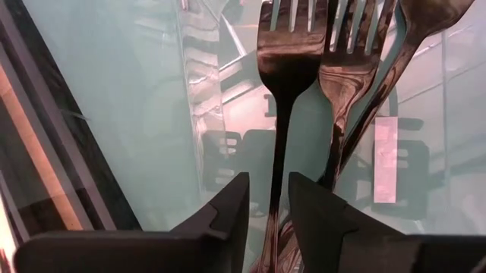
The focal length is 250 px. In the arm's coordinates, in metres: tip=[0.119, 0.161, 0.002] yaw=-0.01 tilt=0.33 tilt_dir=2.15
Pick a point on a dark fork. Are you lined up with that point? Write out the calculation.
Dark fork: at (289, 49)
Going straight down, the gripper lands at: (268, 180)
Offset right in the picture ≈ 0.009 m
Offset up in the picture ≈ 0.055 m
Picture right, in the arm's axes = (cos(yaw), sin(yaw)) = (cos(-0.01), sin(-0.01)) = (1.000, -0.010)
Picture up, in the arm's axes = (-sin(yaw), cos(yaw)) = (0.010, 1.000)
Move = offset right × picture right + offset up × picture up = 0.009 × (1.000, -0.010) + 0.055 × (0.010, 1.000) = (0.010, 0.055) m
Goal = tip + move = (0.119, 0.161) + (0.010, 0.055) = (0.129, 0.216) m
Length of the move = √(0.010² + 0.055²) = 0.056 m
Lined up (within 0.02 m)? 0.056 ≥ 0.02, so no
